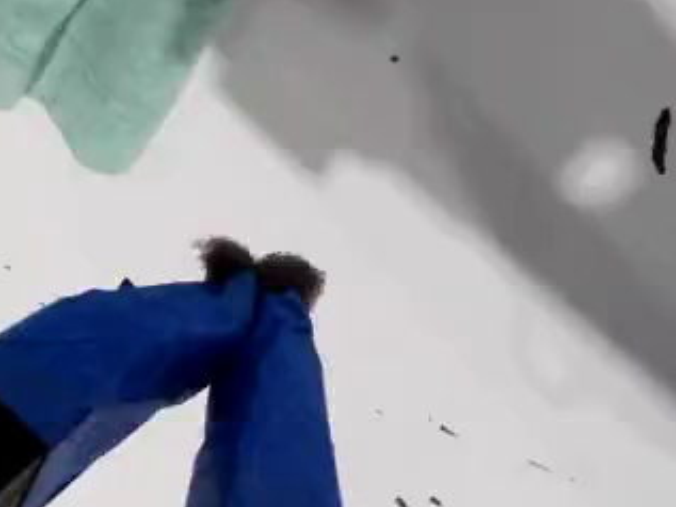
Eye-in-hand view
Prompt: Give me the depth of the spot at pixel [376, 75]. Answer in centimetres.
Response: 21.2

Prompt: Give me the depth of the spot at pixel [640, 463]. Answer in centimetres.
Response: 22.7

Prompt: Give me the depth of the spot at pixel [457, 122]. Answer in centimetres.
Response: 20.9

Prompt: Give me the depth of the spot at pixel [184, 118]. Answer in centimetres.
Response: 23.4

